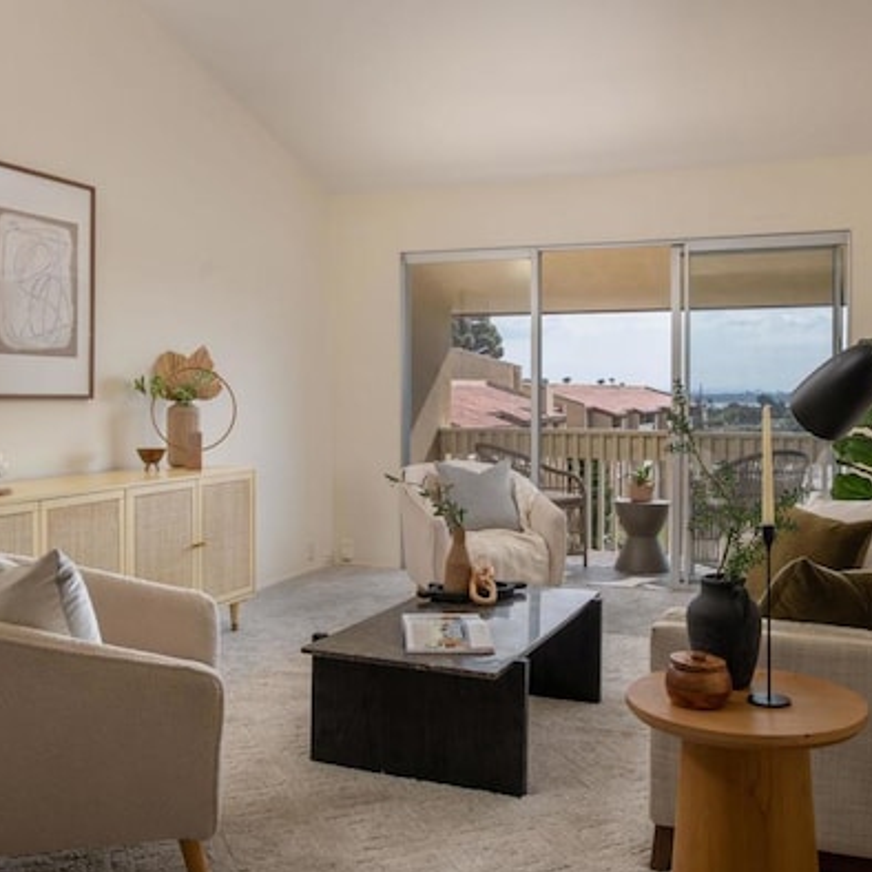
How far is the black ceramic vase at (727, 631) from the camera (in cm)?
194.0
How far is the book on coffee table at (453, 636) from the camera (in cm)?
304.6
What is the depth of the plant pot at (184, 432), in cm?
480.9
